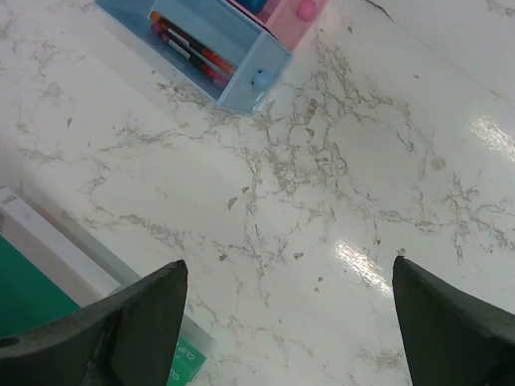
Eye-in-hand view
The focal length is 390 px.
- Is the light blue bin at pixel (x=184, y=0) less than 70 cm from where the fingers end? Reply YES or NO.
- YES.
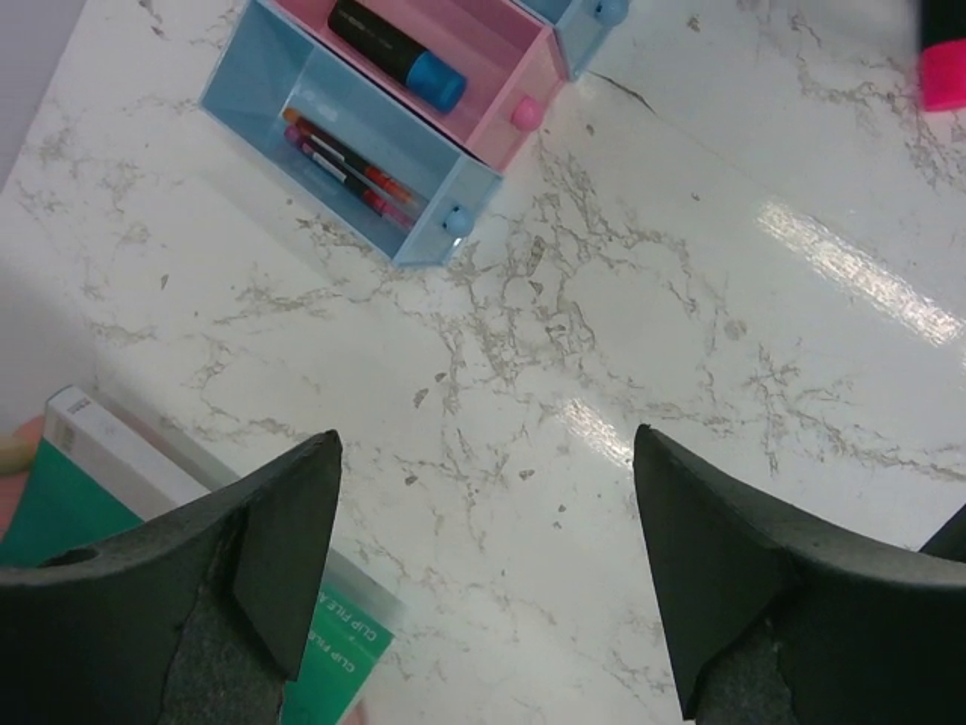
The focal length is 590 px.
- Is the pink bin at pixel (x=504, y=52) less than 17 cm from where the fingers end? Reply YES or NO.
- NO.
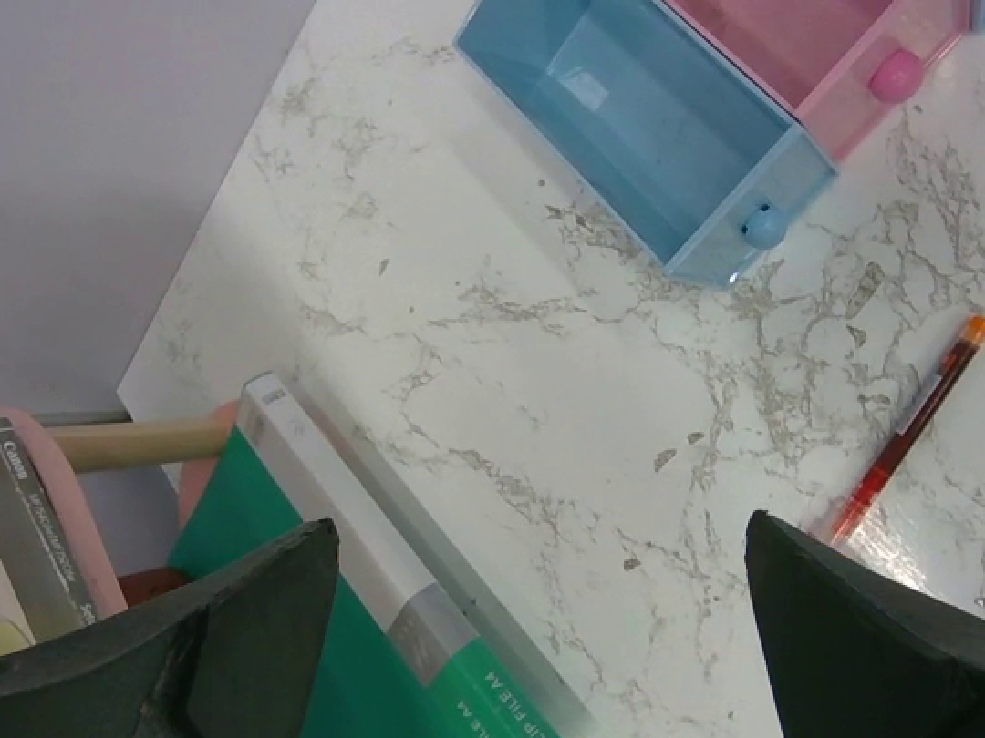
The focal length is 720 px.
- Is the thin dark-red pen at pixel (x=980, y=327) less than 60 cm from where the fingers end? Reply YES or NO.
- YES.
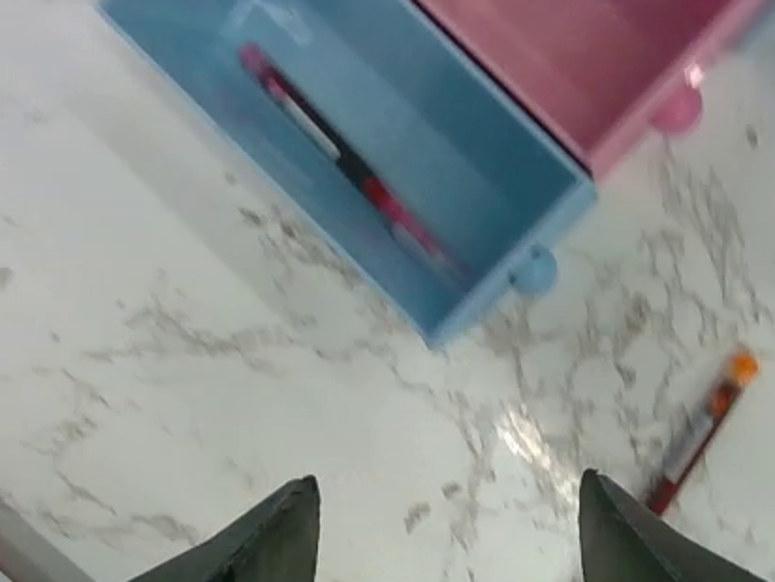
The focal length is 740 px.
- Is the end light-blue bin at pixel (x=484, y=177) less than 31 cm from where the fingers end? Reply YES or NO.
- YES.
